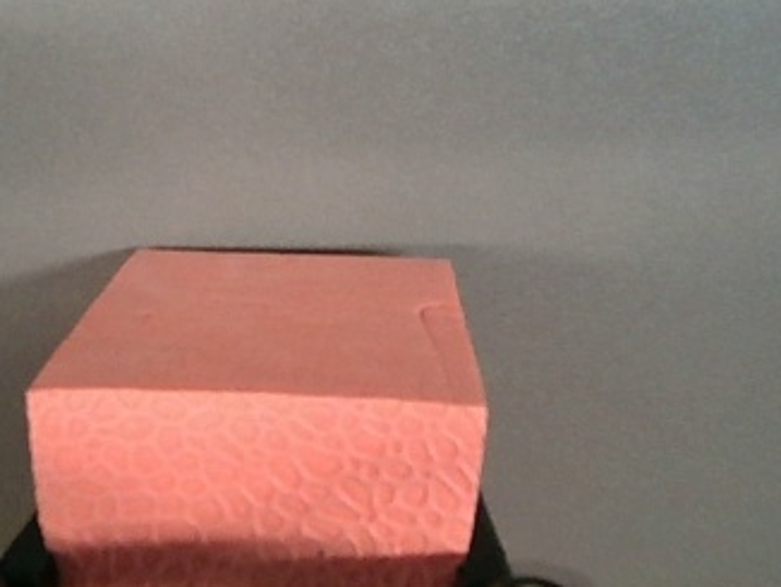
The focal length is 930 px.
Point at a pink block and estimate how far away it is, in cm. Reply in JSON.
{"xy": [259, 422], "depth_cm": 11.7}
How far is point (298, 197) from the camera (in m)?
0.181
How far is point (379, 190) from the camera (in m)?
0.183
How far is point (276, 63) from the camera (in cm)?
17.4
